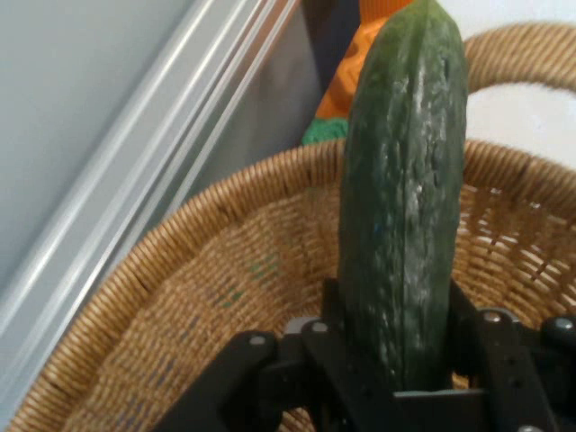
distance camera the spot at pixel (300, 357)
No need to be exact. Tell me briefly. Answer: It's 13 centimetres away.
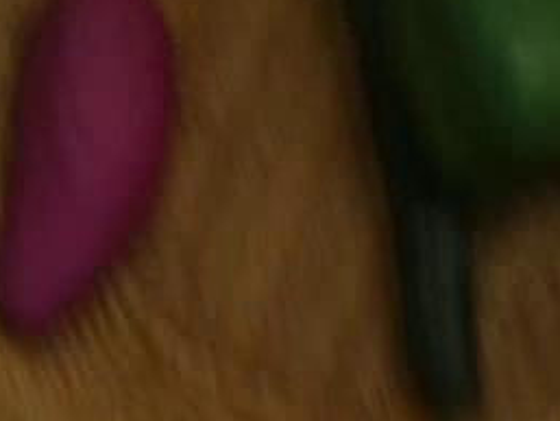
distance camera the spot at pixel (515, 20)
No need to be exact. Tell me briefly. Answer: It's 34 centimetres away.
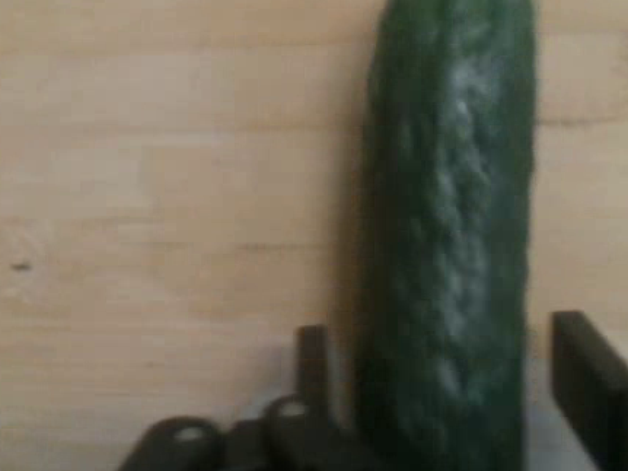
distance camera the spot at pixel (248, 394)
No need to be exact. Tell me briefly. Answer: It's 20 centimetres away.
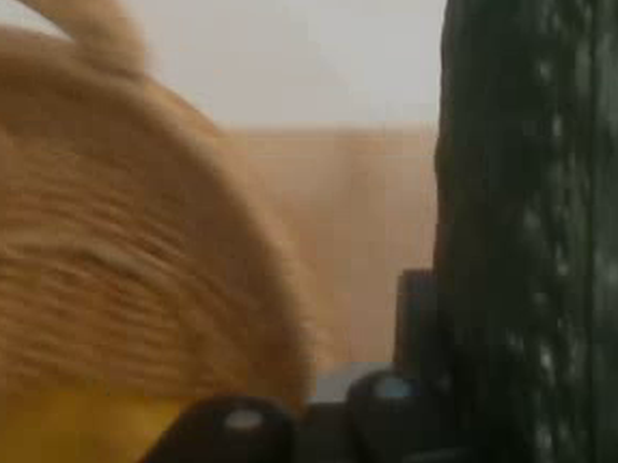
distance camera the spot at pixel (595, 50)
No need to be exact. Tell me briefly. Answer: It's 14 centimetres away.
